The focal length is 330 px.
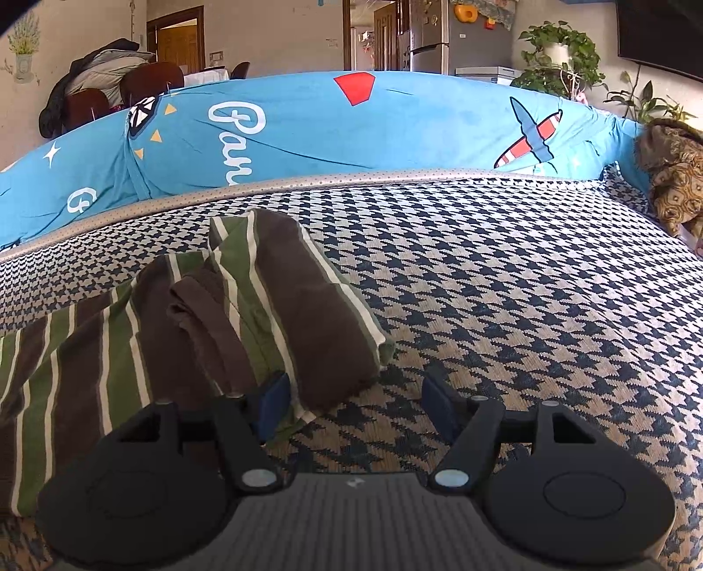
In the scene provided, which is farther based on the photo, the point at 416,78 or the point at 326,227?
the point at 416,78

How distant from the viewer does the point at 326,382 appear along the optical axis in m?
0.145

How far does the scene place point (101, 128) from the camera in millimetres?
348

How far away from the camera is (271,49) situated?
9.812 ft

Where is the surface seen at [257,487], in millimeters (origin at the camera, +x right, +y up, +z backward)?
(-18, -34, -53)

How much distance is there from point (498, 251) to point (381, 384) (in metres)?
0.184

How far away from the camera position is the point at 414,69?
83.83 inches

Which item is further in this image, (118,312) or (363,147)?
(363,147)

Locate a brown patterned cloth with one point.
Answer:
[672,176]

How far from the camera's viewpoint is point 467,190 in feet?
1.313

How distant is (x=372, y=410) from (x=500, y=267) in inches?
6.90

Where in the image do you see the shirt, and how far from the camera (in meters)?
(154, 334), 0.182 meters

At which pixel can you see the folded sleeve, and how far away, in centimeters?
[308, 308], 16.3 centimeters

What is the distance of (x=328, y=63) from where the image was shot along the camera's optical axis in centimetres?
324.1

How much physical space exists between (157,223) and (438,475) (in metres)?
0.419

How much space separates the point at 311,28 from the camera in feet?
9.566

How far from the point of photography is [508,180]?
1.468 feet

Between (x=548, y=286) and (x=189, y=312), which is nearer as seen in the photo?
(x=189, y=312)

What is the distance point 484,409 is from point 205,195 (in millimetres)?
434

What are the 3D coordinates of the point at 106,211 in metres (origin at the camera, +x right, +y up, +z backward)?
(-0.384, 0.145, -0.385)
